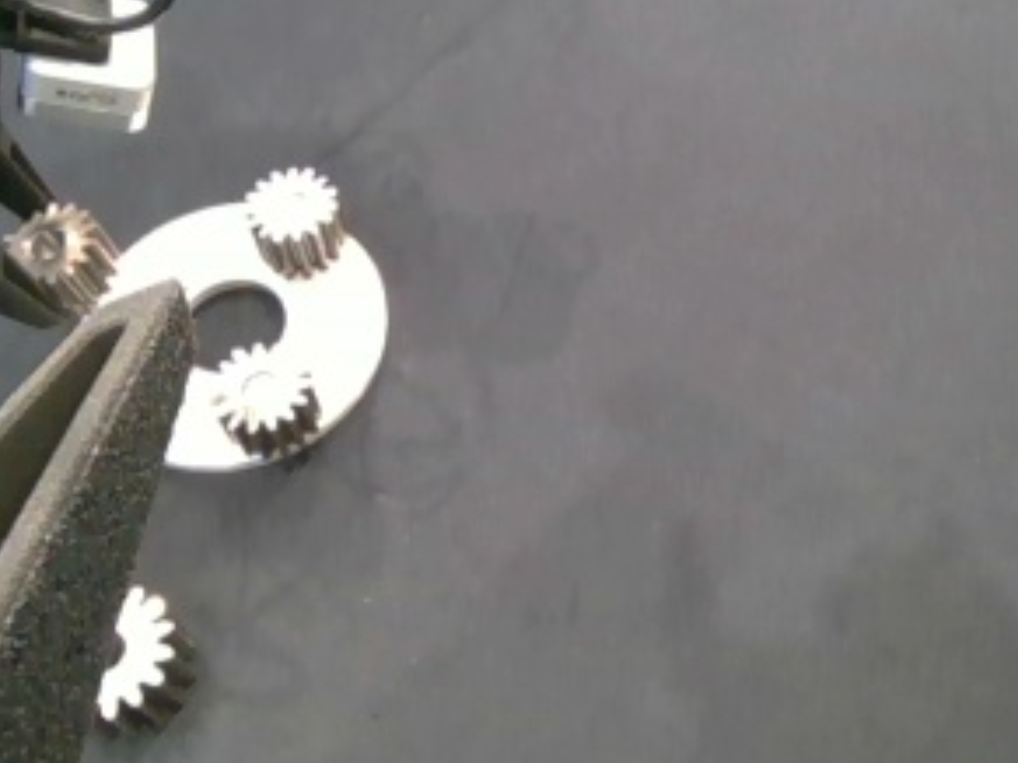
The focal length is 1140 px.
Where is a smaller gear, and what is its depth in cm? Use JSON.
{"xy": [267, 397], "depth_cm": 45.6}
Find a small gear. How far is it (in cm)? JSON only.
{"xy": [299, 225], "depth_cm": 50.5}
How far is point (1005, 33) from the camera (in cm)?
59.0
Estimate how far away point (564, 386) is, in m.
0.495
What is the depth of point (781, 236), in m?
0.530
